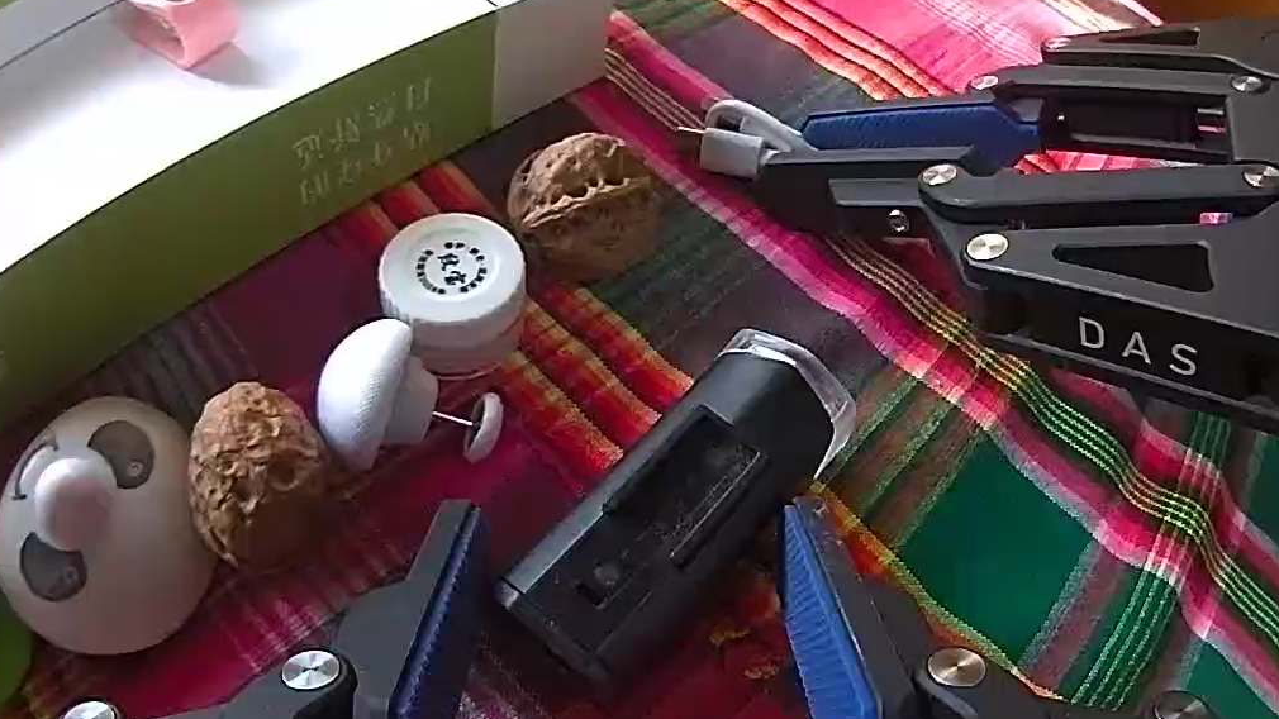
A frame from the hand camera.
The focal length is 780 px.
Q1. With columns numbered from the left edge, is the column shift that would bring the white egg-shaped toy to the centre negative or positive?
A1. positive

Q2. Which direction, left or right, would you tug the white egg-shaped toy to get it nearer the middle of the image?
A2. right

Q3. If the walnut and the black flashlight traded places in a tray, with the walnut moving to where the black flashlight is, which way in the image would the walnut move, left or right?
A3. right

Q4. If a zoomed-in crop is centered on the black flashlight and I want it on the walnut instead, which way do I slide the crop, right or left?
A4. left

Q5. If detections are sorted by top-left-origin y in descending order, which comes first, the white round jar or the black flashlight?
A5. the black flashlight

